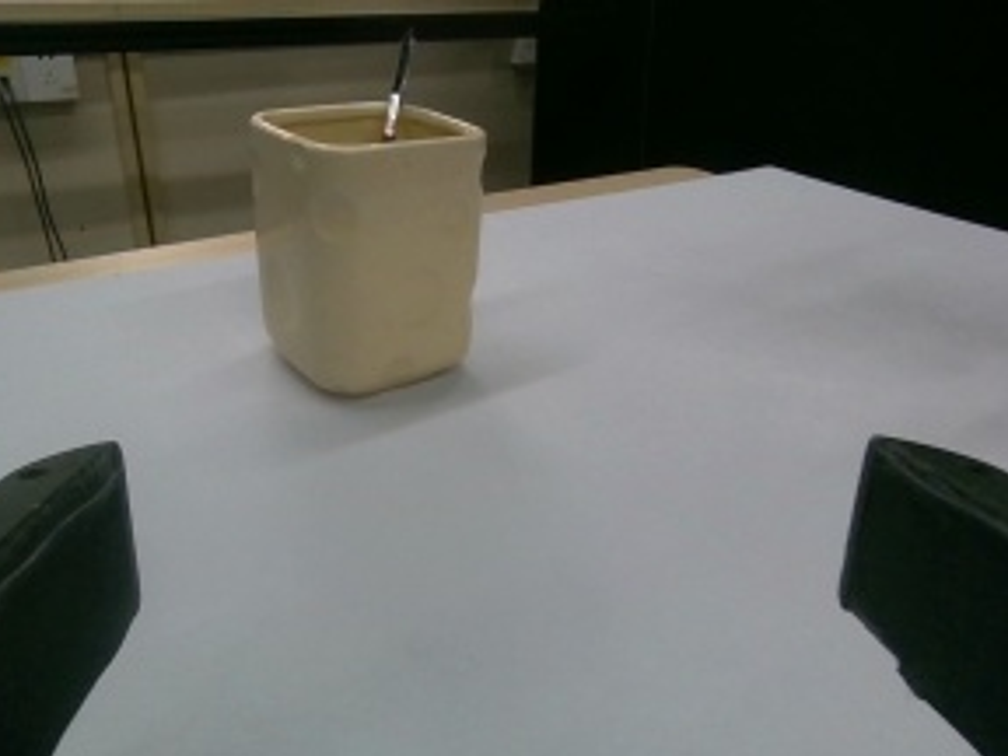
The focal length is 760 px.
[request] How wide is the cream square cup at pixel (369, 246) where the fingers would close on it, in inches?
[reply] 3.8 in
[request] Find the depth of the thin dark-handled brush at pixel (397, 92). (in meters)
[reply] About 0.346 m.
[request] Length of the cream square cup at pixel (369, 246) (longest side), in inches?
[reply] Roughly 5.4 in at its longest.
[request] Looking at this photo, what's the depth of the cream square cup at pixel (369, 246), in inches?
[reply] The cream square cup at pixel (369, 246) sits about 11.6 in away.
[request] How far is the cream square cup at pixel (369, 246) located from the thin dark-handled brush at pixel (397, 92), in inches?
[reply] Just about 3.9 in.
